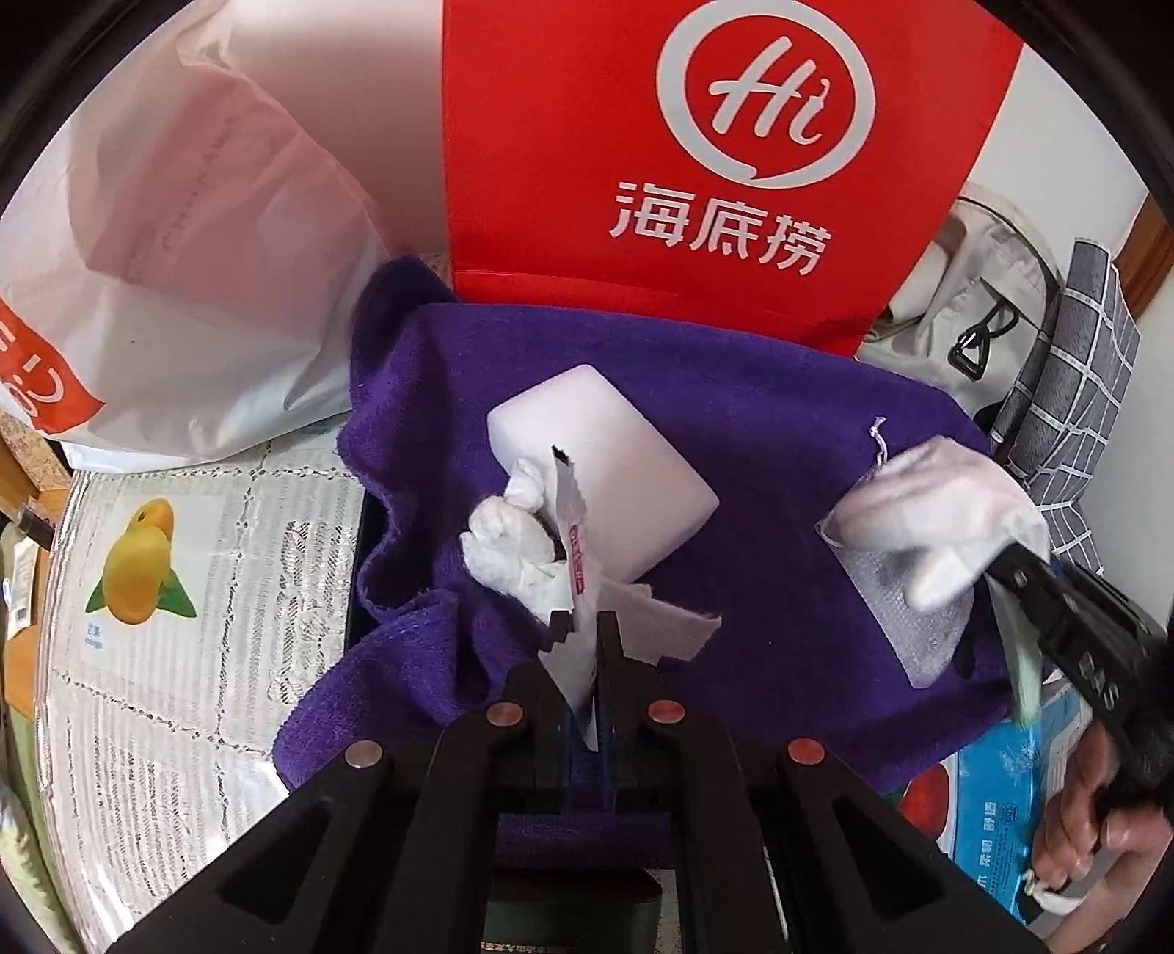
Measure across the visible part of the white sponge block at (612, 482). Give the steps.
Physical size ≈ 8.1 cm
Edges: (526, 391), (675, 549)
Size in pixels = √((675 − 526)² + (549 − 391)²) = 217 px
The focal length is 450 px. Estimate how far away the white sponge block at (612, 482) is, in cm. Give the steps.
Distance from the camera = focal length × physical size ÷ size in pixels = 450 × 8.1 ÷ 217 = 16.8 cm
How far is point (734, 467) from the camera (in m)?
0.205
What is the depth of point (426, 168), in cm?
20.2
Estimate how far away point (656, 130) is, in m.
0.115
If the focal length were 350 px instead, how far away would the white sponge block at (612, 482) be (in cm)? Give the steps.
Distance from the camera = focal length × physical size ÷ size in pixels = 350 × 8.1 ÷ 217 = 13.1 cm
